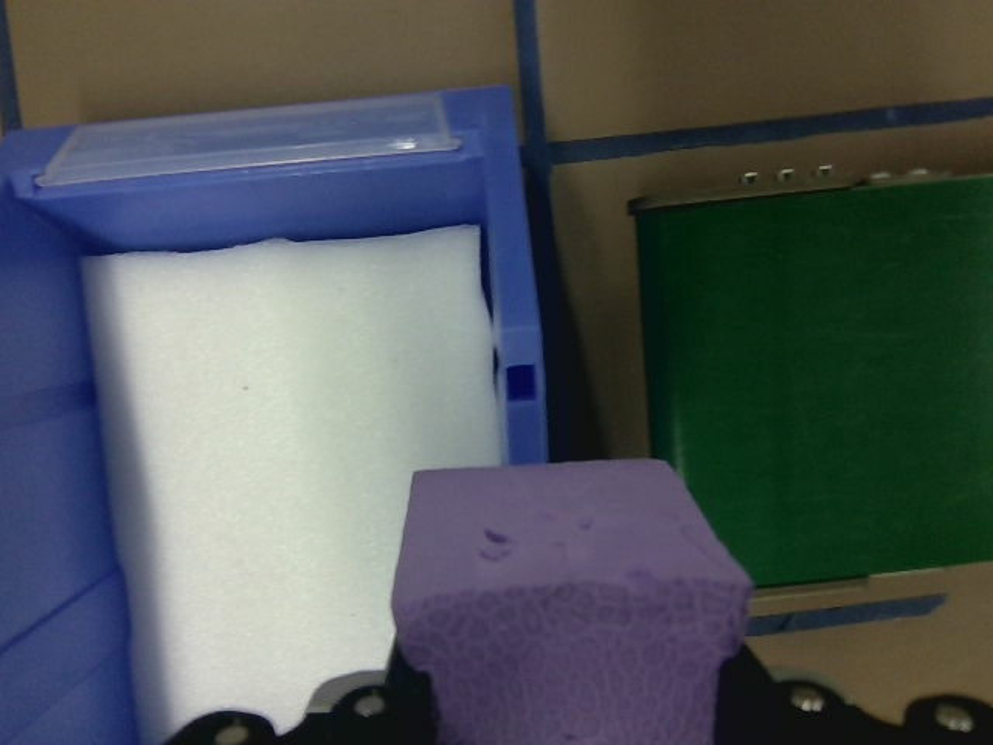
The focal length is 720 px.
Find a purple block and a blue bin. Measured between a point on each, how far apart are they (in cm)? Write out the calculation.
Purple block: at (570, 598), depth ≈ 12.0 cm
Blue bin: at (64, 612), depth ≈ 28.5 cm
Gap across the image ≈ 19.4 cm
Depth gap = 28.5 - 12.0 = 16.5 cm
Distance = √(gap across the image² + depth gap²) = √(19.4² + 16.5²) = 25.5 cm
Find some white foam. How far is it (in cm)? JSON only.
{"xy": [281, 381], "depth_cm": 31.2}
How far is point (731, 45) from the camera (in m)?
0.323
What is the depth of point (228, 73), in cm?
32.3
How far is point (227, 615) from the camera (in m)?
0.322
